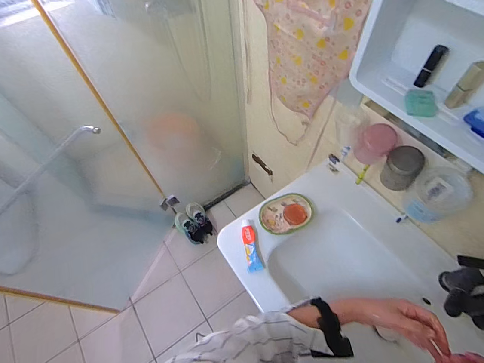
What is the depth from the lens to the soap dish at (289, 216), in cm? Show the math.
Edges: (258, 213), (313, 213)
True size across the line of sight ≈ 15.5 cm
Size in the image = 313 - 258 = 55 px
Focal length ≈ 260 px
Depth = focal length · true size / size in the image = 260 · 15.5 / 55 = 73.3 cm
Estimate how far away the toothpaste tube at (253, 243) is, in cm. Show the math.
Edges: (247, 219), (256, 272)
True size across the line of sight ≈ 14.2 cm
Size in the image = √((256 - 247)² + (272 - 219)²) = 54 px
Depth = focal length · true size / size in the image = 260 · 14.2 / 54 = 68.4 cm
